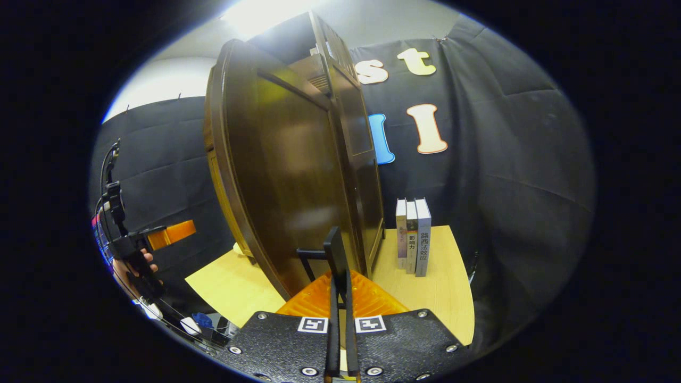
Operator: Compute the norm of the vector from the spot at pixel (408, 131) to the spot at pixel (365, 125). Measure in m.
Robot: Around 0.377 m, point to point.
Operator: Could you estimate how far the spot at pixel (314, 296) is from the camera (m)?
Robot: Roughly 0.096 m.
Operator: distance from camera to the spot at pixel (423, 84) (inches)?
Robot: Its depth is about 26.5 in.
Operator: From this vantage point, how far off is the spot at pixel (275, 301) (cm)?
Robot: About 44.0 cm.
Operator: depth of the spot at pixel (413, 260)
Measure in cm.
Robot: Maybe 46.8 cm.
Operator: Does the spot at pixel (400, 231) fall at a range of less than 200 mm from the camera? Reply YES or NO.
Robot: NO.
